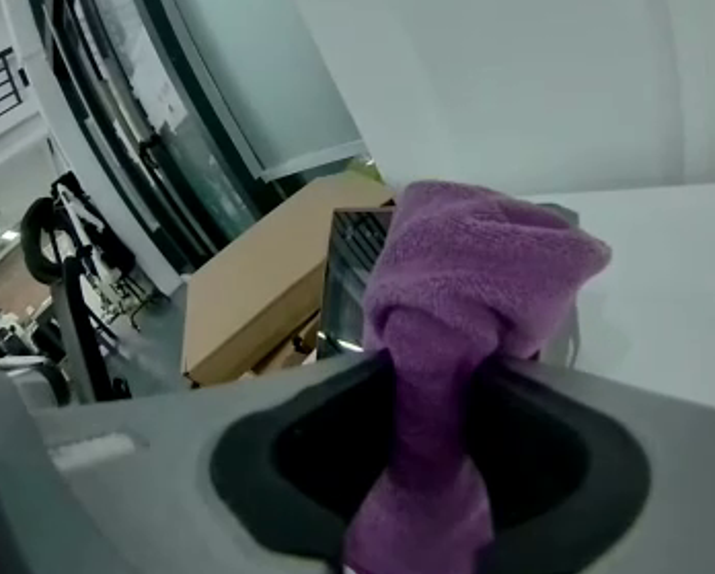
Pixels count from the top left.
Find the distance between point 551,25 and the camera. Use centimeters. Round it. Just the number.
17
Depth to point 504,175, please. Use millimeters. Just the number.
311
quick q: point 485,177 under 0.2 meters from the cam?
No.
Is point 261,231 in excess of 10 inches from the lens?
Yes.
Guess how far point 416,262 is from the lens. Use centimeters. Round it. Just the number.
10
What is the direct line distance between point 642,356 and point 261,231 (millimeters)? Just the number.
437
